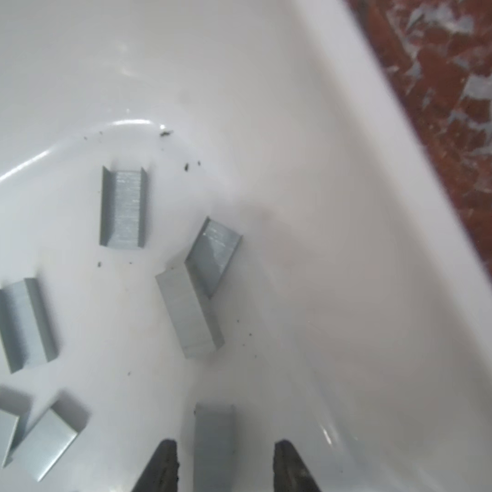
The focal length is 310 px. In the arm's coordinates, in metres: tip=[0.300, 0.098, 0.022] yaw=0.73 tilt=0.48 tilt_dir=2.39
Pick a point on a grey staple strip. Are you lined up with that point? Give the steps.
Grey staple strip: pixel (215, 417)
Where the gripper would land: (218, 440)
Gap right in the image ≈ 0.000 m
Gap up in the image ≈ 0.007 m
Image right, in the arm's axes = (cos(yaw), sin(yaw)) = (cos(0.73), sin(0.73)) = (0.745, 0.667)
Image up, in the arm's axes = (-sin(yaw), cos(yaw)) = (-0.667, 0.745)
Move = gap right × image right + gap up × image up = 0.000 × (0.745, 0.667) + 0.007 × (-0.667, 0.745) = (-0.005, 0.005) m
Goal = tip + move = (0.300, 0.098) + (-0.005, 0.005) = (0.295, 0.103) m
Distance to move = √((-0.005)² + 0.005²) = 0.007 m
Lined up (within 0.02 m)? 0.007 < 0.02, so yes
